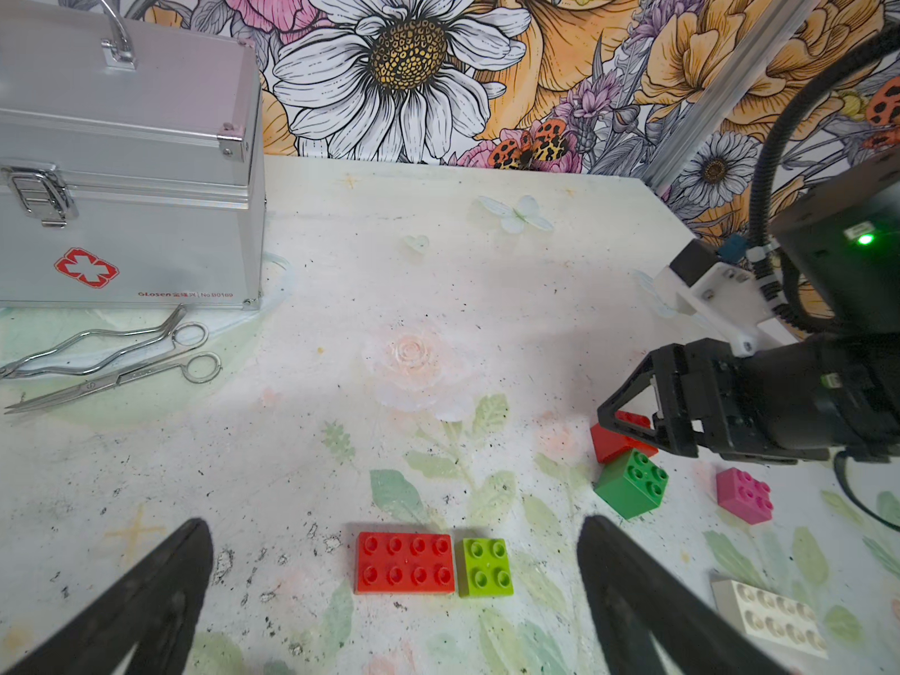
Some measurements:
Q1. How much reach is still needed along the approach axis to get level with the red eight-stud lego brick near [404, 563]? Report lengths in centimetres.
A1. 9.1 cm

Q2. What horizontal-and-vertical displacement aligns the gripper with the red eight-stud lego brick near [404, 563]? Report lengths in centimetres.
A2. 0.3 cm to the right; 15.0 cm down

